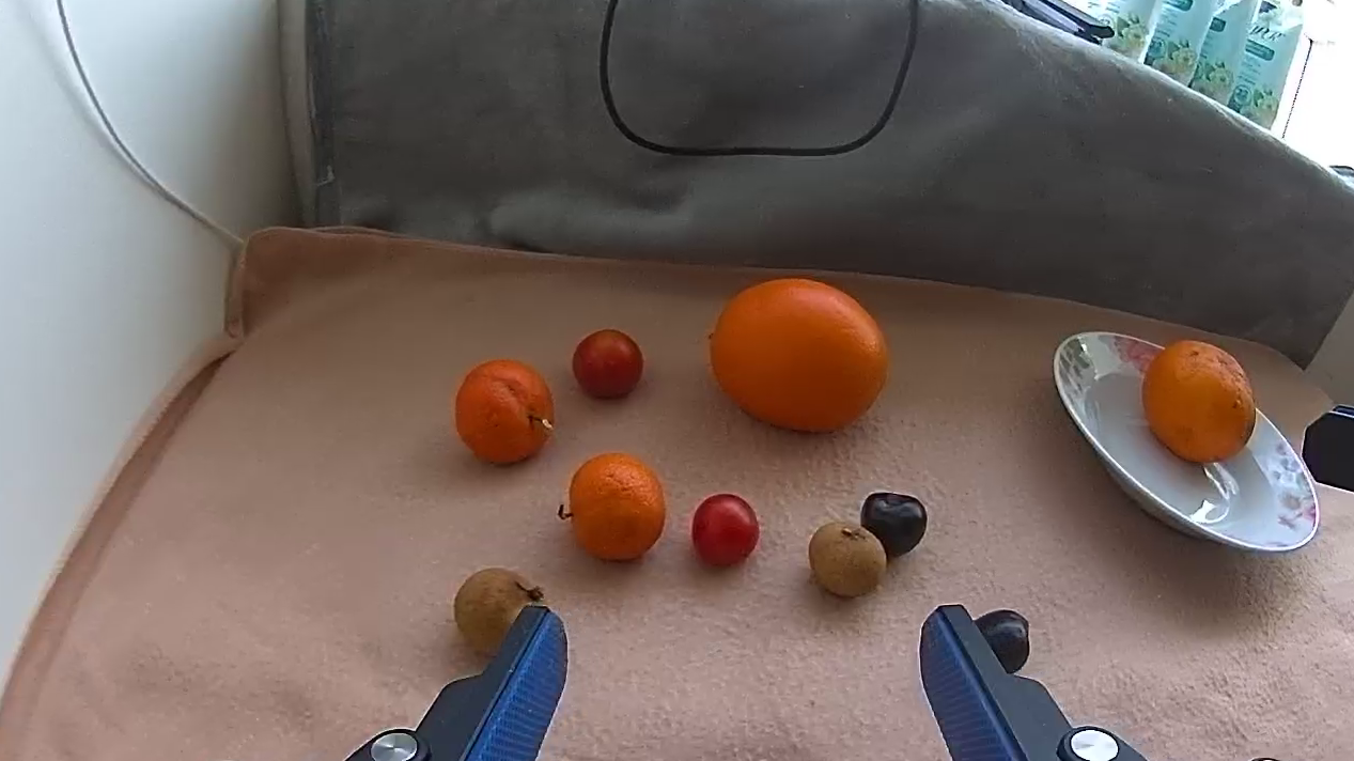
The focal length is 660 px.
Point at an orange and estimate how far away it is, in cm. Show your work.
Pixel: (795, 350)
Edge pixels: (719, 317), (880, 392)
Size in pixels = sqrt((880 - 719)^2 + (392 - 317)^2) = 178 px
True size: about 7.4 cm
Distance from the camera = focal length * true size / size in pixels = 660 * 7.4 / 178 = 27.4 cm
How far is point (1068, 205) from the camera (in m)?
0.35
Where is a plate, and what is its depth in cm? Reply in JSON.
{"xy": [1258, 499], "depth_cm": 27.8}
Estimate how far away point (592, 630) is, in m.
0.20
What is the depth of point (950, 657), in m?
0.10
